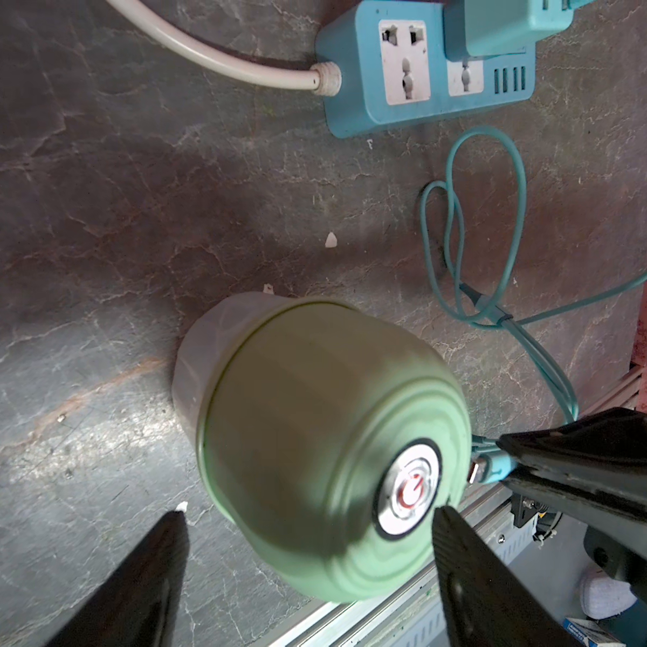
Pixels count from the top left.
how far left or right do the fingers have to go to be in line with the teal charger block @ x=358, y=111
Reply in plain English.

Relative to the jaws, the side-to-side position of the teal charger block @ x=358, y=111 is 2.4 cm to the right.

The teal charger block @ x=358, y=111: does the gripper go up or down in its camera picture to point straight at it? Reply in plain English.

Going by the hand-eye camera, the hand must shift toward the teal charger block @ x=358, y=111 up.

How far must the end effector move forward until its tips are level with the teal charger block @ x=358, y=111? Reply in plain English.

The remaining forward travel before the fingers are even with the teal charger block @ x=358, y=111 is 14.0 cm.

